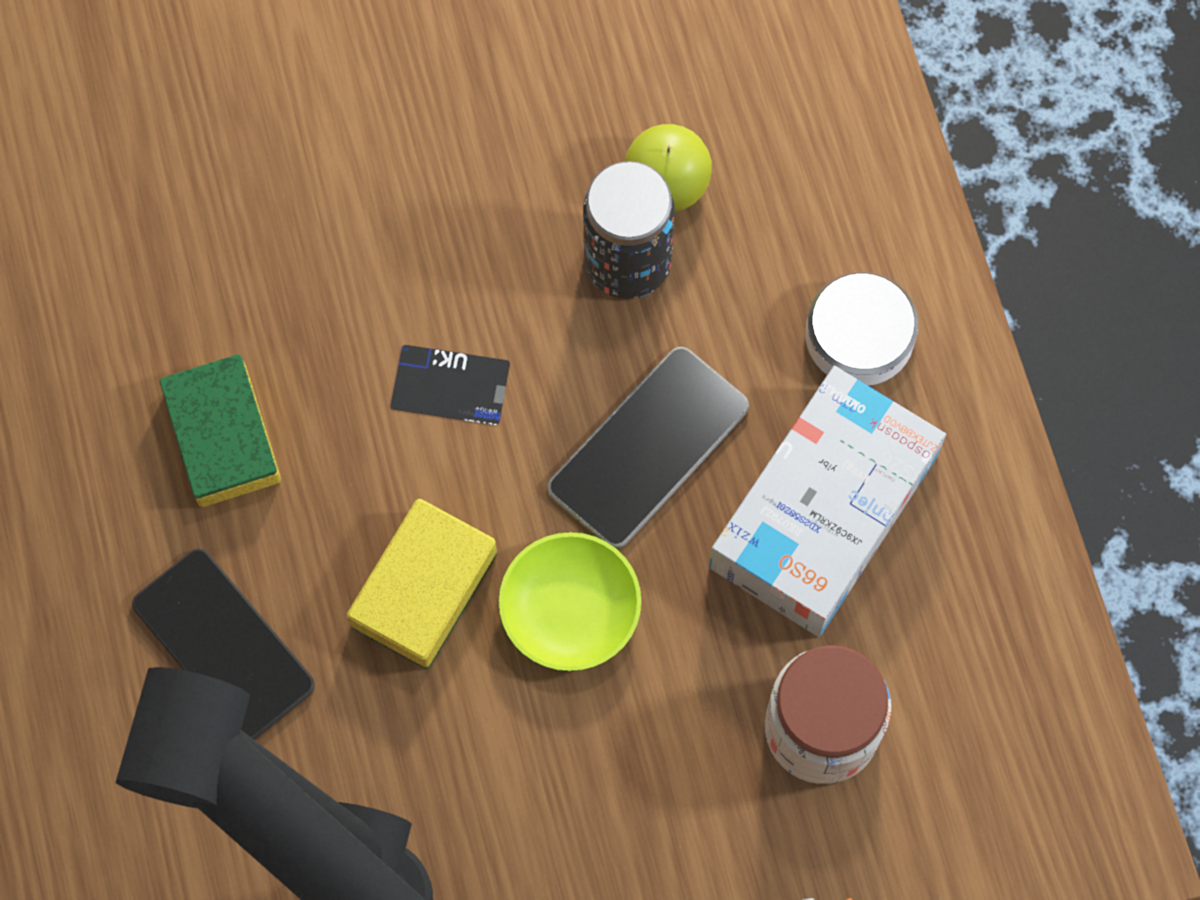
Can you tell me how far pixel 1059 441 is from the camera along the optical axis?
279.5 cm

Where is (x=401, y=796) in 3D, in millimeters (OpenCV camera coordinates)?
(-147, 256, 1913)

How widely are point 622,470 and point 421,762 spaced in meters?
0.27

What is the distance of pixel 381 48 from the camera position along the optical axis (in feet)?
6.89

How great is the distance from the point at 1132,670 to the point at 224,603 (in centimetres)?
114.5

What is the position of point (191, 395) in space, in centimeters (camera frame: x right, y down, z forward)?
(-31.2, -4.2, 197.8)

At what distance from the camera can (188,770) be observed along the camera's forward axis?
137.1 centimetres

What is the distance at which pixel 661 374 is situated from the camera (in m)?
2.00

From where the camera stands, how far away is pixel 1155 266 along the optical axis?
9.371 feet

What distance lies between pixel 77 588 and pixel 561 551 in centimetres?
36.8

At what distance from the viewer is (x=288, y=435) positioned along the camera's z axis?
2.00 m

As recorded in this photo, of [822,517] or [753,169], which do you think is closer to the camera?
[822,517]

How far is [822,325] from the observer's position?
1.99 meters

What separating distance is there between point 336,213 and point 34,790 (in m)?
0.51

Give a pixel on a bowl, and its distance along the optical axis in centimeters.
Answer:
(570,601), 195.4 centimeters

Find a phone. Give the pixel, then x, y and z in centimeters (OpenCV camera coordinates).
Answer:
[648,447], at (3.7, -0.2, 198.7)

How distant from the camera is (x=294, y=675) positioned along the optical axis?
1.93m
